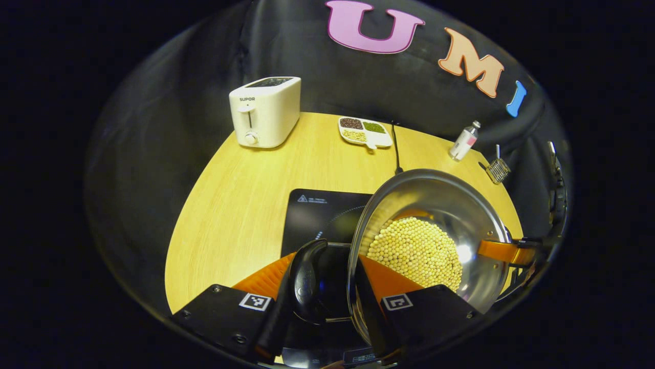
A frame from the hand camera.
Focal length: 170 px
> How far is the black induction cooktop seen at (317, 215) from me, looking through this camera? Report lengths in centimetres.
It's about 21.9 centimetres away.
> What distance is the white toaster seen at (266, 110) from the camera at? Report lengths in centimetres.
Approximately 27.6 centimetres.
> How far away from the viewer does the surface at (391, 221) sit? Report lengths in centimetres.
I'd estimate 18.7 centimetres.
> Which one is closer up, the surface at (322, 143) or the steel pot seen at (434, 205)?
I'd say the steel pot seen at (434, 205).
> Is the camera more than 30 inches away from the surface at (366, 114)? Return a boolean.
False
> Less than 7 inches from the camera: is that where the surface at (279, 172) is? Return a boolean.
False
